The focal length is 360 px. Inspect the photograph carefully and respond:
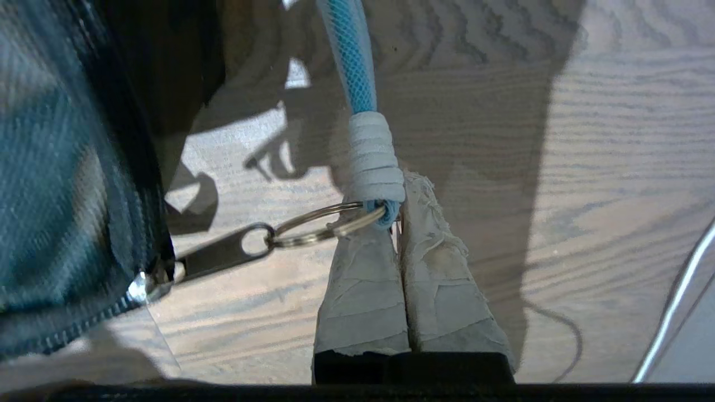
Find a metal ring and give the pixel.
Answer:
(323, 223)

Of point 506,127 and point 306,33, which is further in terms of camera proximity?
point 506,127

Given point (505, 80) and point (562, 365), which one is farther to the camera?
point (562, 365)

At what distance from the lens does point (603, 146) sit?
291 mm

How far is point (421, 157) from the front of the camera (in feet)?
0.874

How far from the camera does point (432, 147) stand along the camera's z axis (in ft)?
0.865

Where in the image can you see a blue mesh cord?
[352, 51]

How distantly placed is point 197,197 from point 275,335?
0.160 meters

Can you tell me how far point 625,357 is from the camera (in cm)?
48.7

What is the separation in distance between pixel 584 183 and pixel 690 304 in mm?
295

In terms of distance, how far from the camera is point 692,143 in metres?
0.307

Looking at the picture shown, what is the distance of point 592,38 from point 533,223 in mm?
153

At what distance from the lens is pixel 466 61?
0.771ft

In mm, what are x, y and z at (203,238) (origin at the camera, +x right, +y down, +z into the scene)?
(-116, 27, 270)

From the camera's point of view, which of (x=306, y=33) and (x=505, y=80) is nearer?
(x=306, y=33)

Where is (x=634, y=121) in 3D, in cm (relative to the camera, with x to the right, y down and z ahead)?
(21.8, -6.4, 28.3)

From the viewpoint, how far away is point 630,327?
0.447m

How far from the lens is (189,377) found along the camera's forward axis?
1.141 ft

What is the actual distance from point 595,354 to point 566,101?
0.375 meters
